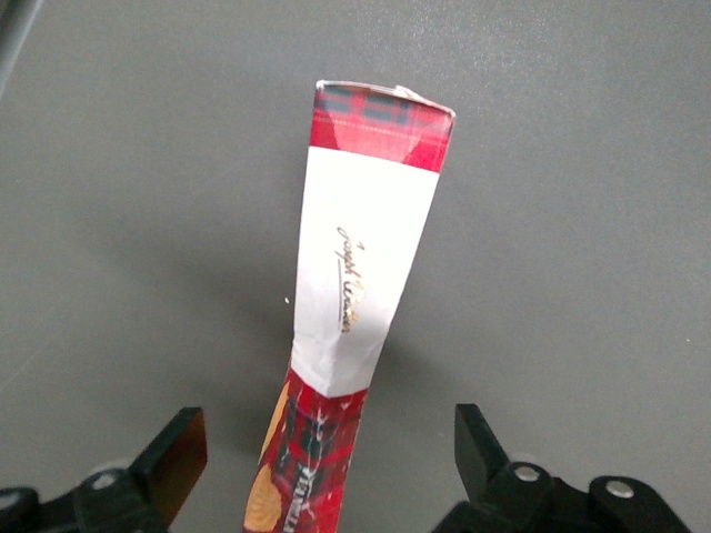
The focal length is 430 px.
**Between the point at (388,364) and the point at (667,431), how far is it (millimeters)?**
173 mm

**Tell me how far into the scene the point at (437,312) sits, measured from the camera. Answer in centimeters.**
24.6 cm

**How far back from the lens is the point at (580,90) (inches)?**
8.4 in

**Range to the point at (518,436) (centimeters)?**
26.3 cm

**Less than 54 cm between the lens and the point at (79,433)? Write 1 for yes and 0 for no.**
1

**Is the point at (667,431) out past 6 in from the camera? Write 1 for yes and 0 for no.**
1

